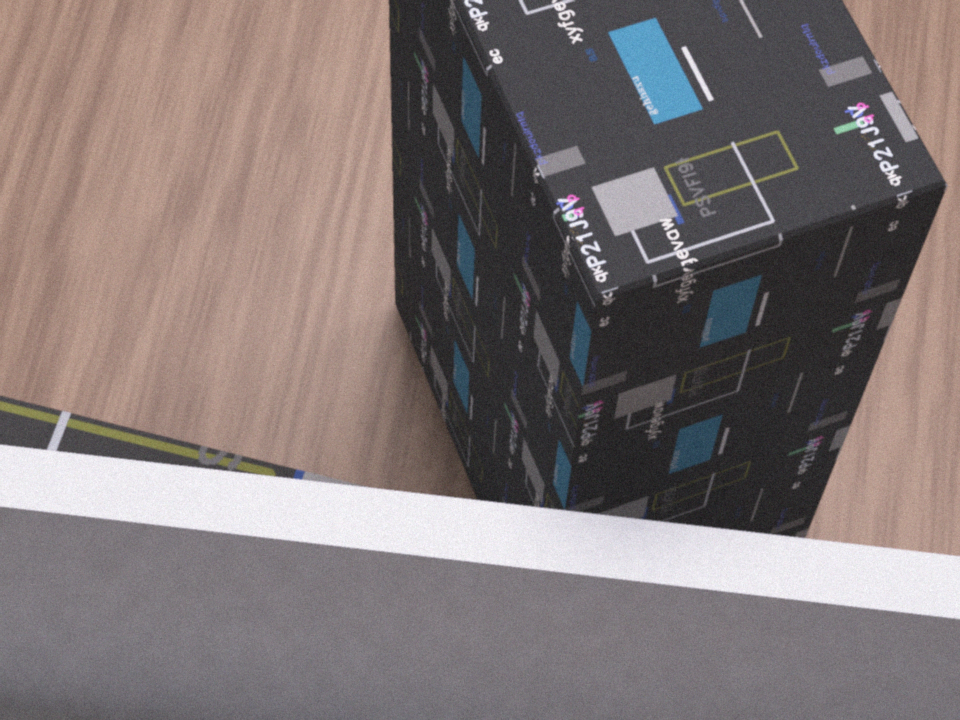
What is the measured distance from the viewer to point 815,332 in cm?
39.3

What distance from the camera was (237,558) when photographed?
38.9 centimetres

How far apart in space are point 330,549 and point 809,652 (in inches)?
3.59

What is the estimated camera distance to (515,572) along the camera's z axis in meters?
0.380

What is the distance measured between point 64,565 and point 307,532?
53 mm

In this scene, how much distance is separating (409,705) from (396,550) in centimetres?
8.2

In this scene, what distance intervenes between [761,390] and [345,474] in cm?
14.1

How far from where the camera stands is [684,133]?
1.192 feet

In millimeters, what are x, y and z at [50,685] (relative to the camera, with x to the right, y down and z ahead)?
(-93, 71, 467)

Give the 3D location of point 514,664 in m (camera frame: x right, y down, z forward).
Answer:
(0.007, 0.060, 0.422)

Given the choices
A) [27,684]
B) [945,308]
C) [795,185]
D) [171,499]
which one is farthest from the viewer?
[945,308]

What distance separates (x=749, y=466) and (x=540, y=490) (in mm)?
43

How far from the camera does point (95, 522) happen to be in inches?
15.04

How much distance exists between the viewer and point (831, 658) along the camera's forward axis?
1.309 feet

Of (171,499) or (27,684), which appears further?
(27,684)

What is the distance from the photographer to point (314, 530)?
380 millimetres

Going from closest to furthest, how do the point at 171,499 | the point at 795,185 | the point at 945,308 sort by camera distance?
the point at 795,185
the point at 171,499
the point at 945,308

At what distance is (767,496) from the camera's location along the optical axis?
460 mm

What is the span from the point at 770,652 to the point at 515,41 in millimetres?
122

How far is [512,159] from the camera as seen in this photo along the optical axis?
372 millimetres

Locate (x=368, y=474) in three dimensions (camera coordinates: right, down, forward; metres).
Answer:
(-0.027, 0.028, 0.518)

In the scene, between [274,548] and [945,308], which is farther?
[945,308]
